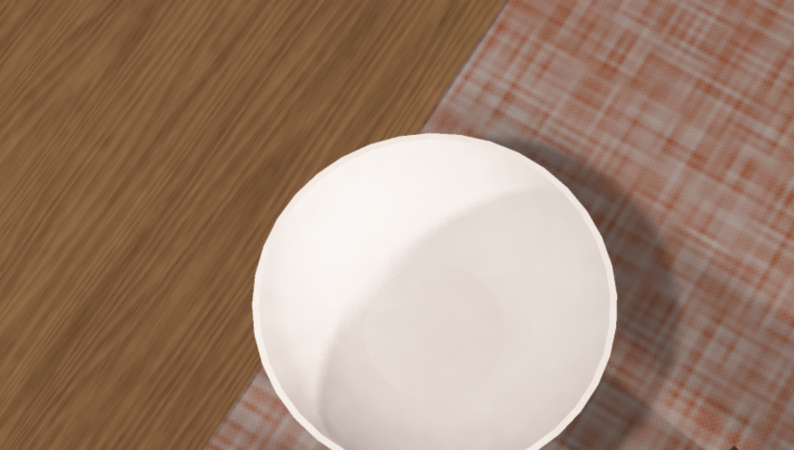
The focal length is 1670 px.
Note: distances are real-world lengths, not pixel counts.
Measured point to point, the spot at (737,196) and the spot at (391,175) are seventeen centimetres apart.
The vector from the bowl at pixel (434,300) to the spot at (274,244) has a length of nine centimetres.
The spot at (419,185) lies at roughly seventy-nine centimetres from the camera.
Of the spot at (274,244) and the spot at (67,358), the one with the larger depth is the spot at (67,358).
